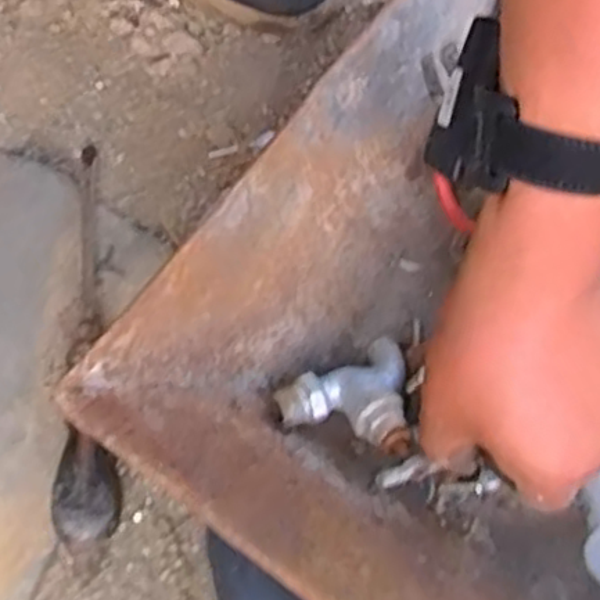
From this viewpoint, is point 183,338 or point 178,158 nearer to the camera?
point 183,338

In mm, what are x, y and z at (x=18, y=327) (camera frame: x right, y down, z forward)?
(-158, 15, 514)

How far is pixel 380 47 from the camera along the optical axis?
0.451 metres

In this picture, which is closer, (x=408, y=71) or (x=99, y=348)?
(x=99, y=348)

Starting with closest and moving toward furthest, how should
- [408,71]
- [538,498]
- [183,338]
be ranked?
1. [538,498]
2. [183,338]
3. [408,71]

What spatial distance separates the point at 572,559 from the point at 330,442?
0.139 metres

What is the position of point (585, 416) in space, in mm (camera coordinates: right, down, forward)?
(112, 46, 343)

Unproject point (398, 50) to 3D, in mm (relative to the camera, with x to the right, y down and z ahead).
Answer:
(52, -133, 461)

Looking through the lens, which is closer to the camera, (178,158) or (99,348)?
(99,348)

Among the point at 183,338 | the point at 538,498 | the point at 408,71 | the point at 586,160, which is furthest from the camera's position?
the point at 408,71

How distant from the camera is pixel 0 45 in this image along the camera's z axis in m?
0.587

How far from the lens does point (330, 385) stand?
0.454 meters

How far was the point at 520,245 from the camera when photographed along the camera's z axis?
0.309m

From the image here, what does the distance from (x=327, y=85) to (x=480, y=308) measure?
163 mm

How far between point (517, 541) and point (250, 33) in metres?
0.352

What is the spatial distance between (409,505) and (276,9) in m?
0.316

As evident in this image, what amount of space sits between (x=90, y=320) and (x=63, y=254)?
1.99 inches

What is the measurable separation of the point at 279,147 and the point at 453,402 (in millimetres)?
153

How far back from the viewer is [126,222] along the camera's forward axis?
536 millimetres

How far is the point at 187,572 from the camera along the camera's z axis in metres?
0.468

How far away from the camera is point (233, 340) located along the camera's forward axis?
0.451m

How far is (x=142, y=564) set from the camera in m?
0.474

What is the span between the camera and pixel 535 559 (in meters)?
0.458
